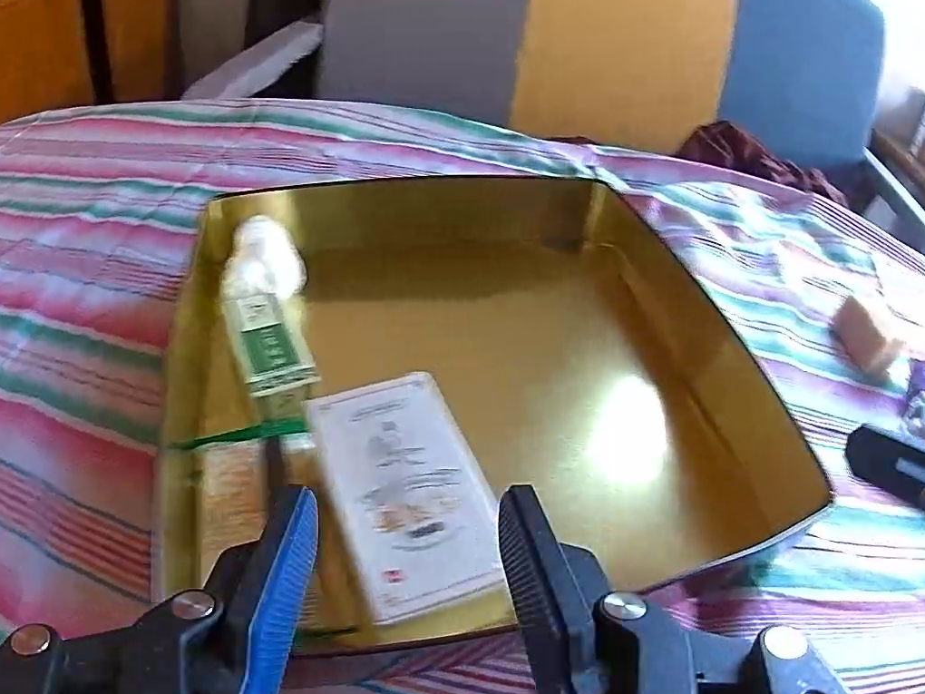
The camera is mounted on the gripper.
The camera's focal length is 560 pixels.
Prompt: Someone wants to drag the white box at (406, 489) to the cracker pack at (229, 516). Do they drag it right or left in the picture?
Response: left

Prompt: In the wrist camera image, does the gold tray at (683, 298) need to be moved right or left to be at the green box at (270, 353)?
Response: left

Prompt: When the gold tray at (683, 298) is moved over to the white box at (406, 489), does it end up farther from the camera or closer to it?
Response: closer

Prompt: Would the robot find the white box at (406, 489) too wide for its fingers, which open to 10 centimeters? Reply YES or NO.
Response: NO

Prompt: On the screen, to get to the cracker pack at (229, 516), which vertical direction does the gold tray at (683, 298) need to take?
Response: down

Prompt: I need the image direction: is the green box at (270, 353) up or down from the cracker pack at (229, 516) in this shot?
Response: up

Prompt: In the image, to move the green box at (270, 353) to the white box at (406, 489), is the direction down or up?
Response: down

